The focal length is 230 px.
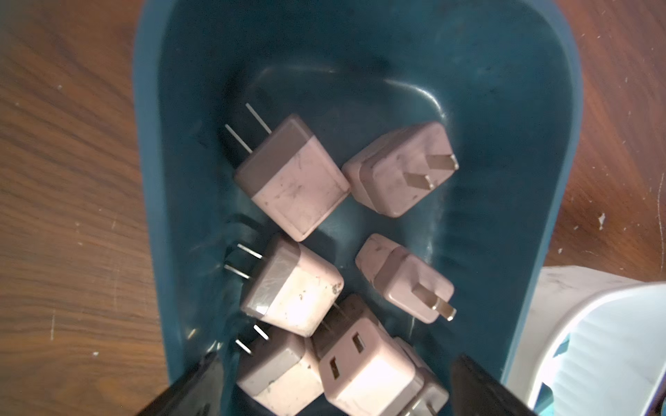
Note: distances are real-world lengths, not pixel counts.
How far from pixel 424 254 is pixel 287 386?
0.12 m

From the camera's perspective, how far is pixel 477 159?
0.14 m

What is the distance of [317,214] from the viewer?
115 millimetres

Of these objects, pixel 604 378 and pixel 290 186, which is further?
pixel 604 378

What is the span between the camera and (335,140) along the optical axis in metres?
0.14

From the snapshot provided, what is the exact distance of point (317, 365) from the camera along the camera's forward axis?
138mm

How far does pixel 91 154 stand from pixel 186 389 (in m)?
0.11

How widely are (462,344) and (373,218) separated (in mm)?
97

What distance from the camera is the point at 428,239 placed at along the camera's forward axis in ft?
0.55

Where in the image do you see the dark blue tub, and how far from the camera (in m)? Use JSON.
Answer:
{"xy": [151, 180], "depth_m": 0.062}

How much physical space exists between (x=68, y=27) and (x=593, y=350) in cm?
42.0

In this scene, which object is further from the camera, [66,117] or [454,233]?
[454,233]

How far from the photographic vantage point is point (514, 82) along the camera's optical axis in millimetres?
107

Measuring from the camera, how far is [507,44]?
0.312 ft

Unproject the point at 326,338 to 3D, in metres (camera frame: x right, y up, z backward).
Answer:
(-0.004, -0.071, -0.141)

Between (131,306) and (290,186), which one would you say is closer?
(290,186)

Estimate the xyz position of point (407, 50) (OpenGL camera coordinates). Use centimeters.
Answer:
(3.6, 7.3, -11.0)

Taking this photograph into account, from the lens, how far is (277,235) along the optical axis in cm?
13.0
